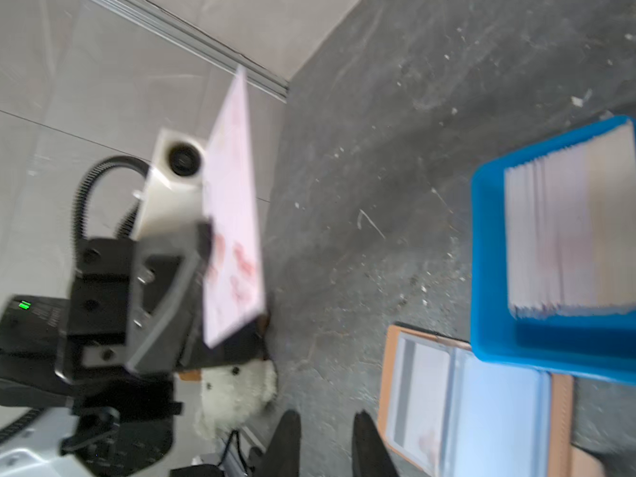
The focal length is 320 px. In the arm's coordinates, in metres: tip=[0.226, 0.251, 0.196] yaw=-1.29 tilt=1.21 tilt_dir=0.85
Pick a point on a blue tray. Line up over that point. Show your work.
Blue tray: pixel (611, 347)
Going straight down, the gripper lands at: (589, 419)
Error right in the picture: about 0.023 m
Error up in the picture: about 0.036 m
Picture right, in the arm's axes = (cos(yaw), sin(yaw)) = (cos(-1.29), sin(-1.29)) = (0.277, -0.961)
Picture up, in the arm's axes = (-sin(yaw), cos(yaw)) = (0.961, 0.277)
Move = error right * picture right + error up * picture up = 0.023 * (0.277, -0.961) + 0.036 * (0.961, 0.277) = (0.041, -0.012) m
Target = tip + move = (0.226, 0.251) + (0.041, -0.012) = (0.267, 0.239) m
Length of the move = sqrt(0.041^2 + (-0.012)^2) = 0.043 m
Lined up already (within 0.02 m)? 0.043 >= 0.02, so no
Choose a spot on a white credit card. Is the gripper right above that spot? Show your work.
White credit card: pixel (233, 281)
Going straight down, the gripper lands at: (589, 419)
Error right in the picture: about -0.014 m
Error up in the picture: about 0.041 m
Picture right, in the arm's axes = (cos(yaw), sin(yaw)) = (cos(-1.29), sin(-1.29)) = (0.277, -0.961)
Picture up, in the arm's axes = (-sin(yaw), cos(yaw)) = (0.961, 0.277)
Move = error right * picture right + error up * picture up = -0.014 * (0.277, -0.961) + 0.041 * (0.961, 0.277) = (0.036, 0.025) m
Target = tip + move = (0.226, 0.251) + (0.036, 0.025) = (0.262, 0.276) m
Length of the move = sqrt(0.036^2 + 0.025^2) = 0.044 m
Lined up (within 0.02 m)? 0.044 >= 0.02, so no
